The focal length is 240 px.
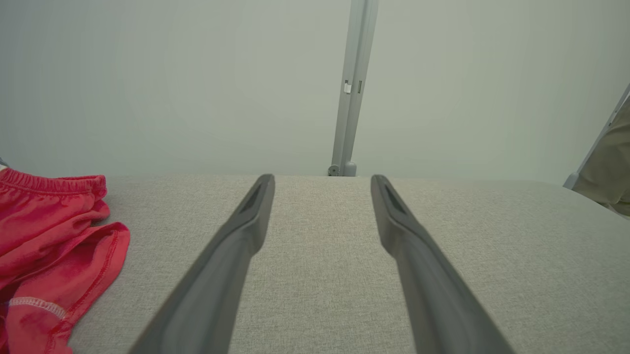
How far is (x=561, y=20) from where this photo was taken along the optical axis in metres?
0.641

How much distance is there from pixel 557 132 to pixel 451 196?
74.7 cm

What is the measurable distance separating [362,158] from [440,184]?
0.339m

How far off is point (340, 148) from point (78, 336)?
668 millimetres

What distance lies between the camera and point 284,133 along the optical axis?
2.319 feet

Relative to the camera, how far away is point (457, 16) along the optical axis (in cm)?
61.9

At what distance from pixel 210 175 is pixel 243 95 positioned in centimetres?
30.2

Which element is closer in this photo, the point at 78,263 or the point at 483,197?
the point at 78,263

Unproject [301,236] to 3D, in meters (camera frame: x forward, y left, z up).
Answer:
(0.299, 0.017, -0.084)

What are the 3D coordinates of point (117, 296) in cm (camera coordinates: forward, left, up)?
(21.4, 18.4, -11.9)

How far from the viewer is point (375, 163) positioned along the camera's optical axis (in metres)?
0.808

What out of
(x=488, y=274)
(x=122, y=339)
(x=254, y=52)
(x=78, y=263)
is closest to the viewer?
(x=122, y=339)

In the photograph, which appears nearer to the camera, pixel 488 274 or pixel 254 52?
pixel 488 274

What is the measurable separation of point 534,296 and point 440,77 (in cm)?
61.1

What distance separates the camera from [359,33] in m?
0.609

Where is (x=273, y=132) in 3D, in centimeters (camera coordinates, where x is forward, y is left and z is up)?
(70.1, 12.1, 10.5)

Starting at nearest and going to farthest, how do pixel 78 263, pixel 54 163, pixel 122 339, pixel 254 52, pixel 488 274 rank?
pixel 122 339 < pixel 78 263 < pixel 488 274 < pixel 254 52 < pixel 54 163

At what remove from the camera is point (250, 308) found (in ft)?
0.710

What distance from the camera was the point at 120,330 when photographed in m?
0.190

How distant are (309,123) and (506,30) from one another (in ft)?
1.988

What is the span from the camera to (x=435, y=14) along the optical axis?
61.3cm

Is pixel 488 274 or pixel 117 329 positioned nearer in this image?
pixel 117 329

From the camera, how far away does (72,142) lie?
0.645 m
